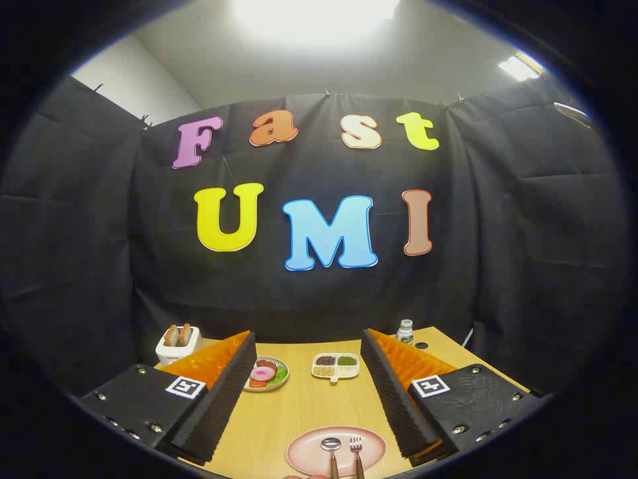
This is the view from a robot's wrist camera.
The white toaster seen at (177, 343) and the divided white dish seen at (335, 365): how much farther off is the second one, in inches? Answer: 7.0 inches.
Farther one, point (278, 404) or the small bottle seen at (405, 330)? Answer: The small bottle seen at (405, 330).
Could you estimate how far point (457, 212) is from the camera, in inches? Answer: 32.7 inches.
